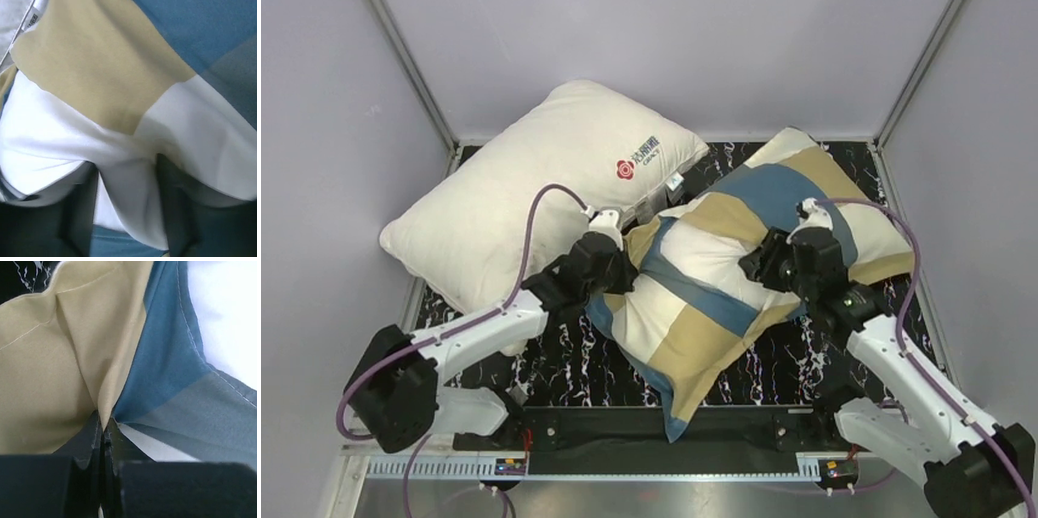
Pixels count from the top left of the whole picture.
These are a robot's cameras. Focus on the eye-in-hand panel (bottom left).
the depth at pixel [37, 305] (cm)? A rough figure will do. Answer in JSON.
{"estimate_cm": 15}
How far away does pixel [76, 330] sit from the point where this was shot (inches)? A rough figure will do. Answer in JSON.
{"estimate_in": 6}
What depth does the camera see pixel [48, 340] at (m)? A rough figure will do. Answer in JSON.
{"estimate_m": 0.16}
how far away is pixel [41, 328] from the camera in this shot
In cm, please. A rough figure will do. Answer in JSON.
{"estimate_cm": 16}
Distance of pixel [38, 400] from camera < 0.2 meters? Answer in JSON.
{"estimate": true}
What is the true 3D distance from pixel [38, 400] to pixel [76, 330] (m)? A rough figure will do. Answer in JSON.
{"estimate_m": 0.06}
